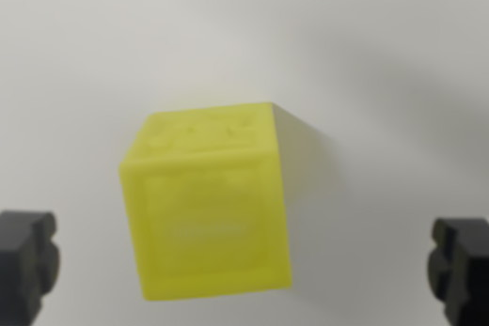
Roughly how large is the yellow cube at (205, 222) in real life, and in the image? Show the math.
True span ≈ 7.3 cm
Edge pixels: (194, 110), (213, 295)
Span in pixels = √((213 - 194)² + (295 - 110)²) = 186 px
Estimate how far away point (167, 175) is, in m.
0.163
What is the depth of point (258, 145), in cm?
16.4
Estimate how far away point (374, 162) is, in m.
0.216
